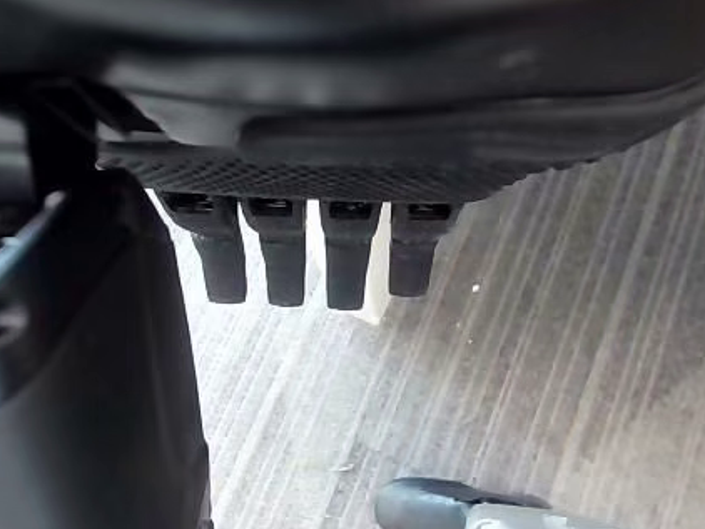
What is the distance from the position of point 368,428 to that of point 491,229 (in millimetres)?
297

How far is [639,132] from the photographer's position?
2.66 inches

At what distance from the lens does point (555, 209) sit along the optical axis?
2.167ft

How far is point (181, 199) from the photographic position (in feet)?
0.348

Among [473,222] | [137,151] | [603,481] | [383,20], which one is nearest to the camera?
[383,20]

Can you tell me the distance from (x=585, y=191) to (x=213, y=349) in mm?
531

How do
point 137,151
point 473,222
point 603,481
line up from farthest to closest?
point 473,222, point 603,481, point 137,151

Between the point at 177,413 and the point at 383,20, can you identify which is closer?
the point at 383,20

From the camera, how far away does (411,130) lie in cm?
6.4

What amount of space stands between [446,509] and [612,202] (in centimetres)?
42.6

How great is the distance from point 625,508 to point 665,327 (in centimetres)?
20.7

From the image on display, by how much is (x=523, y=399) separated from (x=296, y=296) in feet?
1.641

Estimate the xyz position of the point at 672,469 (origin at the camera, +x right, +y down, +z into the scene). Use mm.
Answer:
(348, 224, 566)

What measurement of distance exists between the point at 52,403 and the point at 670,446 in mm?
671

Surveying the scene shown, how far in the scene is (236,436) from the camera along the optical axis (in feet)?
2.080

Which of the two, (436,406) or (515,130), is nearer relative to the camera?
(515,130)

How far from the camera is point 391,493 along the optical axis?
58.1 cm

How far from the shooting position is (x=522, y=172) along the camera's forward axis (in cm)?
7.7

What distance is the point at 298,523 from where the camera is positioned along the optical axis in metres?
0.599

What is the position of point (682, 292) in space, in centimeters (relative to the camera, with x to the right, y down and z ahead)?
(39.3, 3.3, 61.5)

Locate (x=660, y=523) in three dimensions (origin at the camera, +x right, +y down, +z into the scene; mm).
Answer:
(328, 276, 554)

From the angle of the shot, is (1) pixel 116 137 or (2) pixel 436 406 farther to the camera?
(2) pixel 436 406

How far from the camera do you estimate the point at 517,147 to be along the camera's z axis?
0.220 ft
